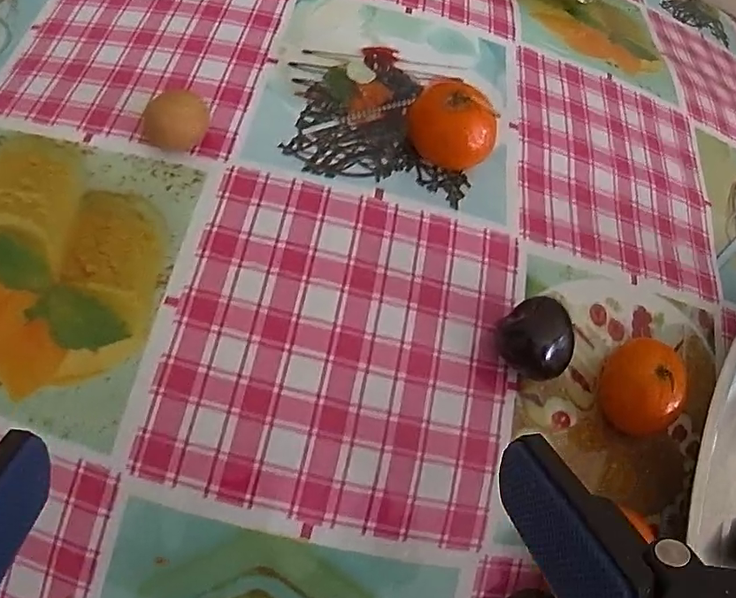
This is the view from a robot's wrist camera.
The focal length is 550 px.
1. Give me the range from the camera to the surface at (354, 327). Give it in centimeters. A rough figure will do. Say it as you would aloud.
Nineteen centimetres.
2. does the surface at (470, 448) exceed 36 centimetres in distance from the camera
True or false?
False.
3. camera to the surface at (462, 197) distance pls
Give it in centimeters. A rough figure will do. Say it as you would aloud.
Twenty-two centimetres.
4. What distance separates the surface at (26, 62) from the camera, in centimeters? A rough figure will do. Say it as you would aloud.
Twenty centimetres.
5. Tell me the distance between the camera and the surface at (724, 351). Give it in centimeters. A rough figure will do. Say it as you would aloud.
Twenty-three centimetres.
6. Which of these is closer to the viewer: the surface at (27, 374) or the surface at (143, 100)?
The surface at (27, 374).
